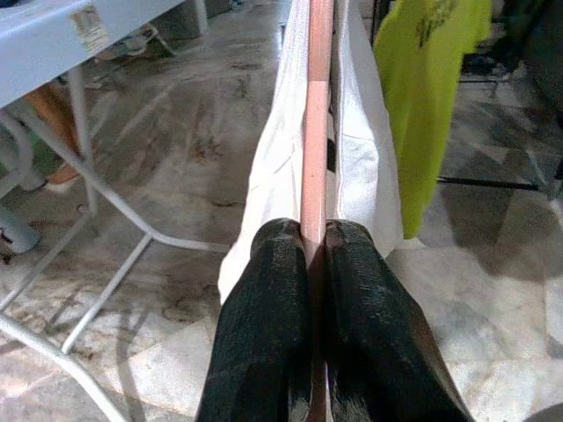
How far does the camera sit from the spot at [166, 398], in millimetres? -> Depth: 778 millimetres.
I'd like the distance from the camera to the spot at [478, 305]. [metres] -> 0.897 metres or so.
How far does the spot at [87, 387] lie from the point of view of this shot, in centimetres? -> That's 72.8 centimetres.
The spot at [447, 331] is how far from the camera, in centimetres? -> The spot at [447, 331] sits about 85.7 centimetres away.
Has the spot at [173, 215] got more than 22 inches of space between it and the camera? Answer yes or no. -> yes
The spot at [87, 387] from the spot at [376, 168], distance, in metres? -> Roughly 0.832 metres in a straight line.
